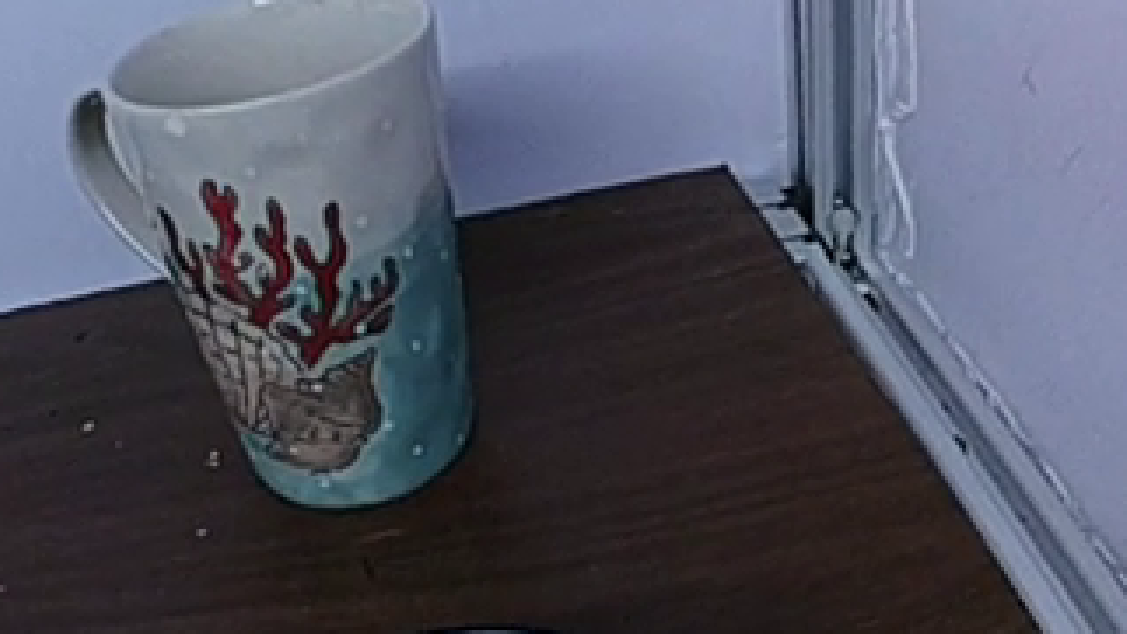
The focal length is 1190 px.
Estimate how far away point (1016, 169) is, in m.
0.379
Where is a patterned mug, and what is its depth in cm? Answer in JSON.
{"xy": [264, 145], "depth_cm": 28.2}
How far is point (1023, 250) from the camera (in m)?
0.383
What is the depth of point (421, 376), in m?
0.341
